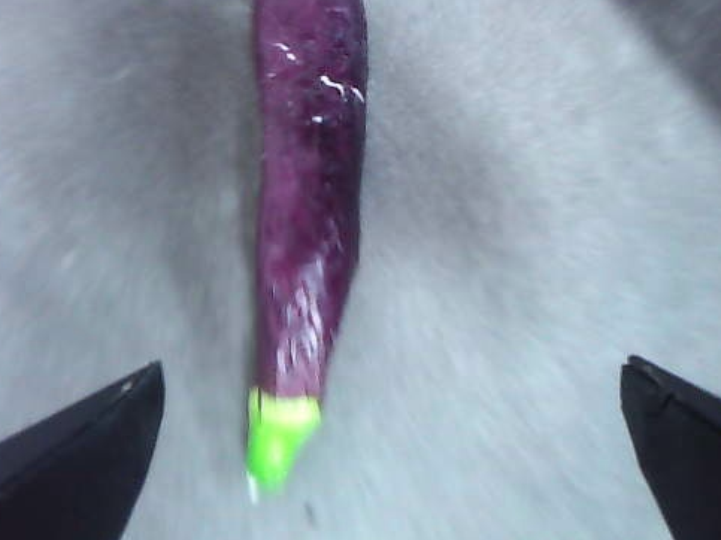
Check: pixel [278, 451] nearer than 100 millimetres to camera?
no
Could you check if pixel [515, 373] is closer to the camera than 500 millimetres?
yes
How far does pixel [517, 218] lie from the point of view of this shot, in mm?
approx. 248 millimetres
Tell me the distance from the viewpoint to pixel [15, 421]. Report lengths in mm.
approx. 236 millimetres
